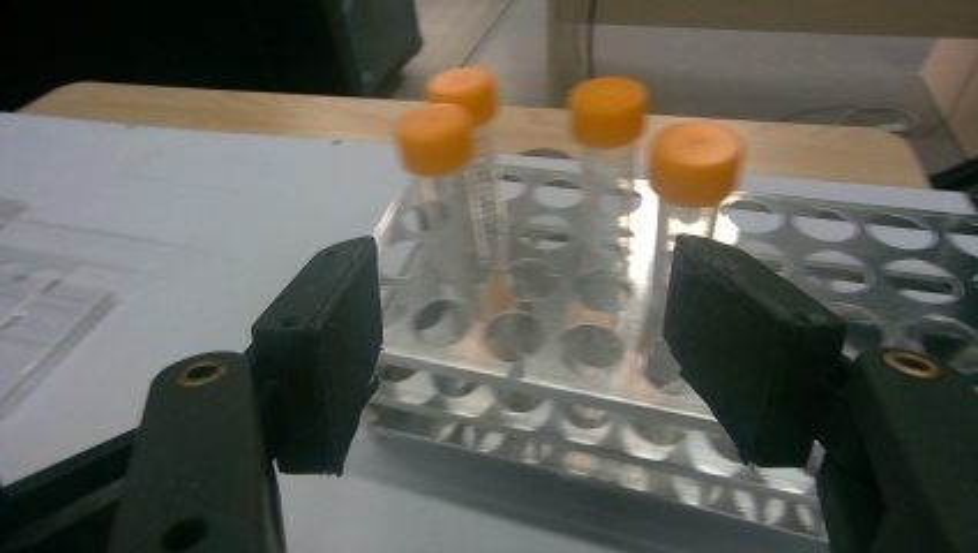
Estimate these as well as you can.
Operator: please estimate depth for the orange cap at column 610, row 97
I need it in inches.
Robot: ~5.3 in.
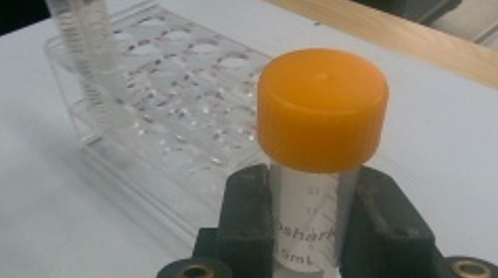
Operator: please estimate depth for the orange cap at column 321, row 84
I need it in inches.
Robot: ~2.4 in.
